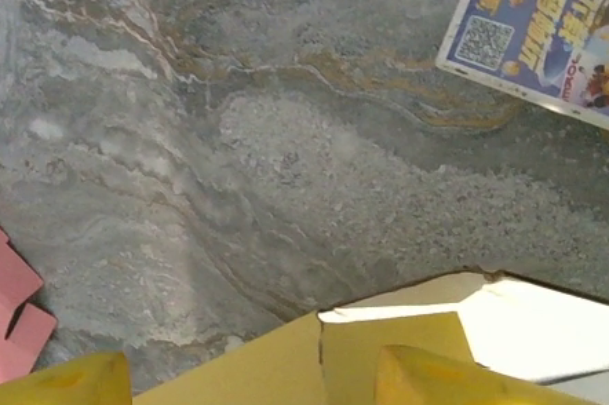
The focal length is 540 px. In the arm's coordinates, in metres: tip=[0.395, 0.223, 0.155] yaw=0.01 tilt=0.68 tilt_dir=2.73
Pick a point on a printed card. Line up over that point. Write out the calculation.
Printed card: pixel (576, 6)
Going straight down, the gripper lands at: (332, 314)
Offset right in the image ≈ 0.033 m
Offset up in the image ≈ 0.069 m
Image right, in the arm's axes = (cos(yaw), sin(yaw)) = (cos(0.01), sin(0.01)) = (1.000, 0.010)
Image up, in the arm's axes = (-sin(yaw), cos(yaw)) = (-0.010, 1.000)
Move = offset right * image right + offset up * image up = 0.033 * (1.000, 0.010) + 0.069 * (-0.010, 1.000) = (0.032, 0.069) m
New position = tip + move = (0.395, 0.223) + (0.032, 0.069) = (0.427, 0.292) m
Length of the move = sqrt(0.032^2 + 0.069^2) = 0.076 m
Lined up before moving (within 0.02 m)? 0.076 >= 0.02, so no
